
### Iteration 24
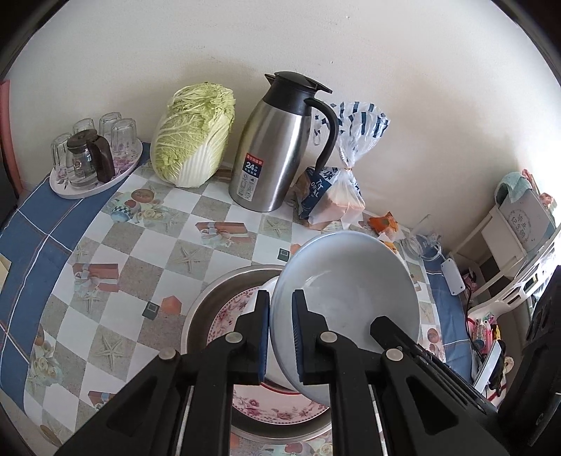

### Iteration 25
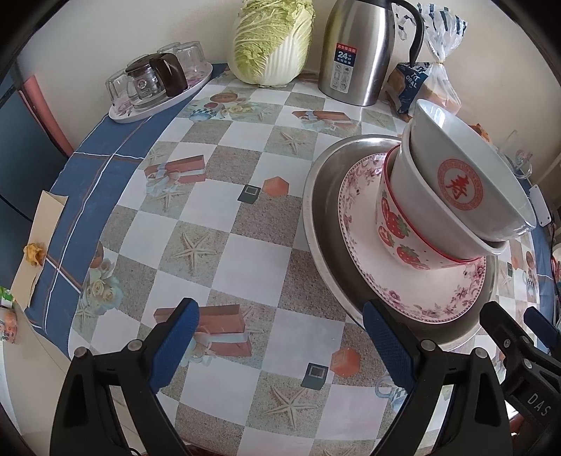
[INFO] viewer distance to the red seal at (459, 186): 7.3cm.
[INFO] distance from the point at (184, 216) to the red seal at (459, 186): 24.7cm.
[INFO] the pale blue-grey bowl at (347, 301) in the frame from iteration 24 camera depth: 15.9cm.
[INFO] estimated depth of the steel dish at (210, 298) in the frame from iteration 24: 24.0cm.
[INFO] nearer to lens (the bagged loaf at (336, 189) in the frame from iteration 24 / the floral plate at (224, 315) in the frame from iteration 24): The floral plate.
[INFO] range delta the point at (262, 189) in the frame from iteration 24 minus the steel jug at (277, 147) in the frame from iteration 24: 5.6cm.
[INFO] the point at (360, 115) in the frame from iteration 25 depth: 31.0cm.
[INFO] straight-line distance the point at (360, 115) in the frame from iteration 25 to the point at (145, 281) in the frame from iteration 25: 40.4cm.
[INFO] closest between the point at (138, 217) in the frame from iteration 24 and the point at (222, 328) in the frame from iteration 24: The point at (222, 328) in the frame from iteration 24.
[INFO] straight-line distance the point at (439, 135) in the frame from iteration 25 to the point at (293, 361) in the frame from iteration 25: 19.6cm.
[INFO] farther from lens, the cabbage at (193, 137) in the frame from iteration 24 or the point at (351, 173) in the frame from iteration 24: The point at (351, 173) in the frame from iteration 24.
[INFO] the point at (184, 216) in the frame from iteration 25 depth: 22.7cm.
